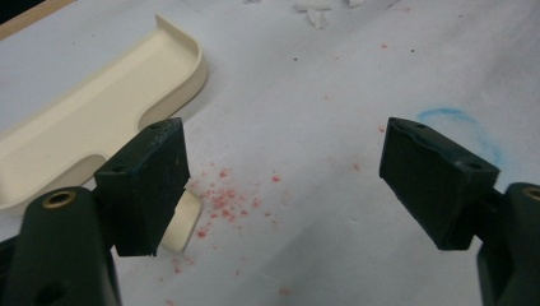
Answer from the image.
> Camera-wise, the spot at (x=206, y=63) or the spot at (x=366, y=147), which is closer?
Going with the spot at (x=366, y=147).
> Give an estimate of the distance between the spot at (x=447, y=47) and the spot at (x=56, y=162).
Best guess: 28 cm.
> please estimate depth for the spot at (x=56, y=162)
It's roughly 20 cm from the lens.
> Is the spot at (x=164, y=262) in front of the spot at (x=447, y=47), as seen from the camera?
yes
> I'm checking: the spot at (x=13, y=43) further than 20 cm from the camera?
yes
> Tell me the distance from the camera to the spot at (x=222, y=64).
I'd say 22 cm.
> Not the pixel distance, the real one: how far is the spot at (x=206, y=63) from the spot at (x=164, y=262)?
The distance is about 15 cm.
